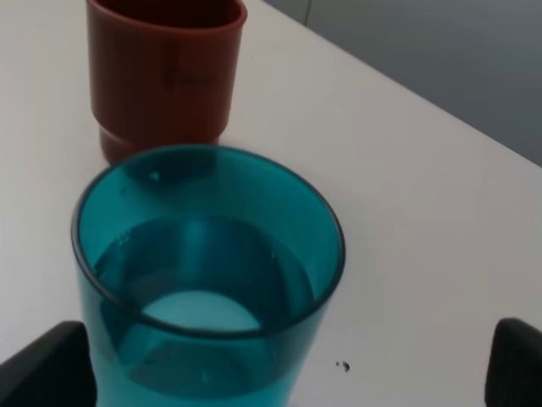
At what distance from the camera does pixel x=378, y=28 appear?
0.590 m
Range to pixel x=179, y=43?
0.240 m
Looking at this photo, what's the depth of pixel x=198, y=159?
0.168 m
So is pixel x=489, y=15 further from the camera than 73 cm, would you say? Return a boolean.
False
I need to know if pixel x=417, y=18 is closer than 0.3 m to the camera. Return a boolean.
False
